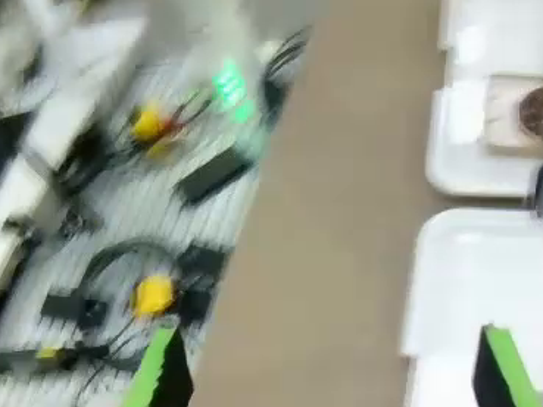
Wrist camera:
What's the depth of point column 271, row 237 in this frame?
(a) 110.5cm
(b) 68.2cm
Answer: (b) 68.2cm
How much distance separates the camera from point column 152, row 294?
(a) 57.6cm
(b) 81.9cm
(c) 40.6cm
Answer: (b) 81.9cm
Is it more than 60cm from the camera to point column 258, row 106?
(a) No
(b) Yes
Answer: (b) Yes
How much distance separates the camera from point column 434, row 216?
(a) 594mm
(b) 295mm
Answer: (a) 594mm
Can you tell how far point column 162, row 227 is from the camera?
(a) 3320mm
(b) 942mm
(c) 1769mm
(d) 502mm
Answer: (b) 942mm
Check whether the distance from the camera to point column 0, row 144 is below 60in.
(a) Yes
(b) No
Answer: (a) Yes
